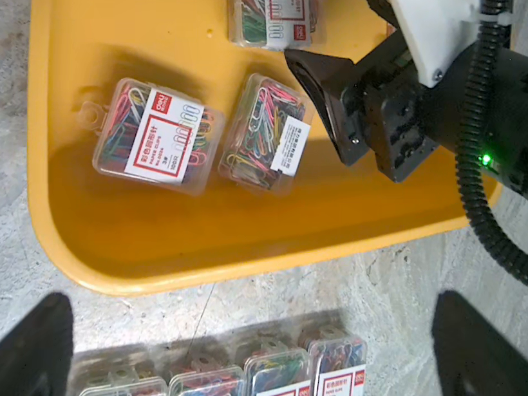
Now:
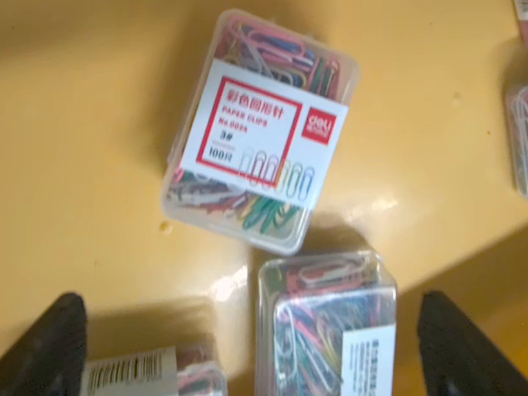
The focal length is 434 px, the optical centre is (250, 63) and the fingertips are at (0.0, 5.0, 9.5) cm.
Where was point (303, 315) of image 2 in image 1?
[271, 99]
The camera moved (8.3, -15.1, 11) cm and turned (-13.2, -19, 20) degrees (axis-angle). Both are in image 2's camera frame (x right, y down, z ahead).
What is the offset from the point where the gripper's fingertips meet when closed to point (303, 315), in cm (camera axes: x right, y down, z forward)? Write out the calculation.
Same point in image 1: (271, 99)
Lens distortion: small
Corrected for the turn = (271, 99) rotated by (13.2, 19, -20) degrees = (416, -39)
Shift in y = -39 - 315 = -354 px
Pixels from centre = -39 - 63 = -102 px
Depth = (focal length · move down - pixels from centre · move ahead) / shift = (434 · (-15.1) - (-102) · 11) / (-354) = (-6553.4 - (-1122)) / (-354) = -5431.4 / (-354) = 15.3 cm
Right of the camera ≈ 1.9 cm
Down from the camera ≈ 8.3 cm
From the fingertips = (right, down, depth) - fingertips = (1.9, 8.3, 15.3) - (0.0, 5.0, 9.5) = (1.9, 3.3, 5.8) cm
Would the fingertips close on that exact spot? no
